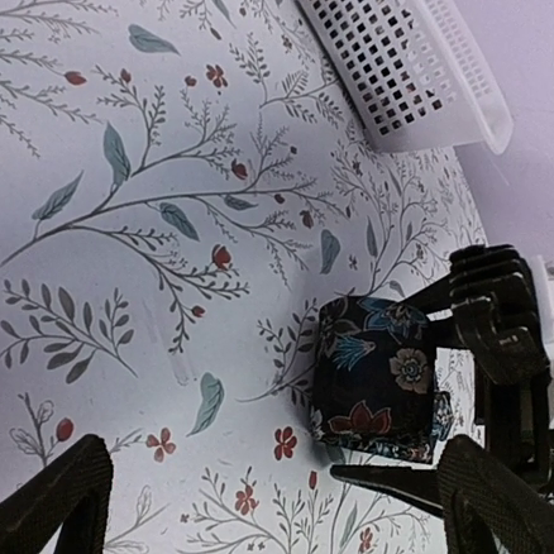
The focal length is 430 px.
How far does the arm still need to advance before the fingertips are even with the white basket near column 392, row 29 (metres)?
0.273
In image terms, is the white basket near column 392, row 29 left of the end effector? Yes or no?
No
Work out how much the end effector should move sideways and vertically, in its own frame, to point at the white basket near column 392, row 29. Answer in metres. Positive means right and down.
0.089, -0.109
